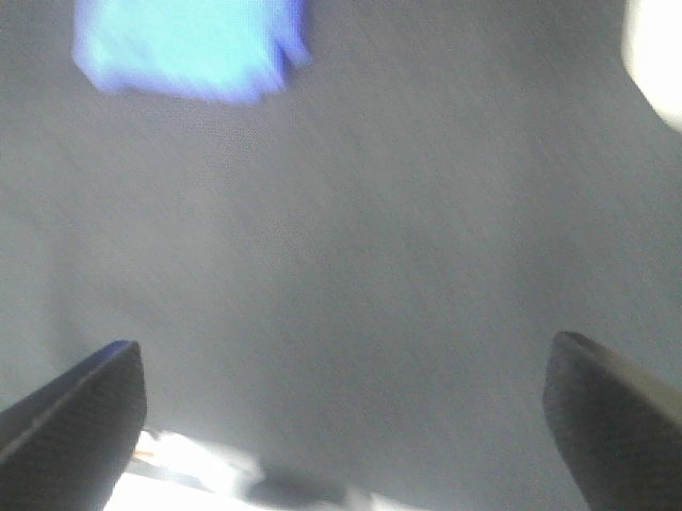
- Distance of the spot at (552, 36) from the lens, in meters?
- About 0.344 meters.
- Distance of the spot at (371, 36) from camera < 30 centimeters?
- nope
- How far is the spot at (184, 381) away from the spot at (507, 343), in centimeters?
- 25.2 centimeters
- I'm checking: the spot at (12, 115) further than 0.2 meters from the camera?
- yep
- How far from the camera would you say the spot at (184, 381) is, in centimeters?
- About 43.0 centimeters from the camera.
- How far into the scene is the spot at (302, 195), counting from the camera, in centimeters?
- Its depth is about 39.8 centimeters.
